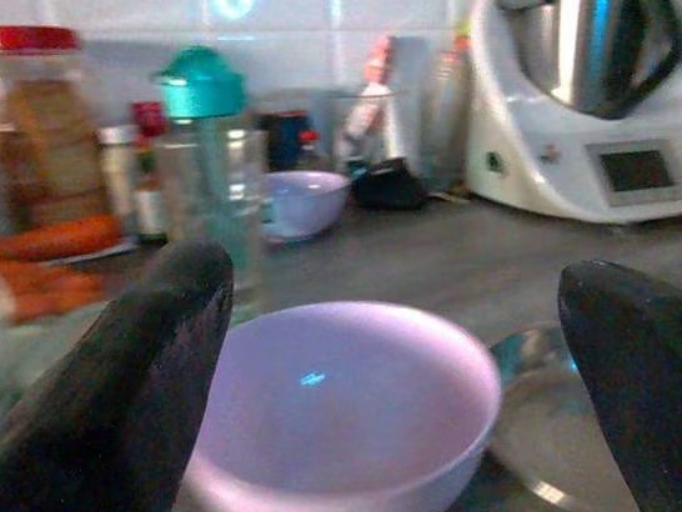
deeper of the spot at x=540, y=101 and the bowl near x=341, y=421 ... The spot at x=540, y=101.
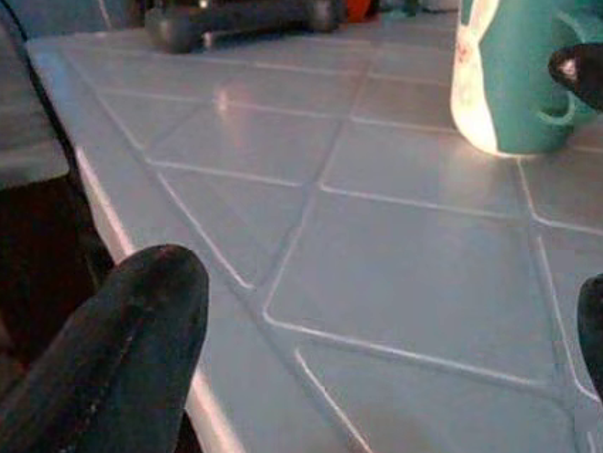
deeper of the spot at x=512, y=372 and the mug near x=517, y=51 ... The mug near x=517, y=51.
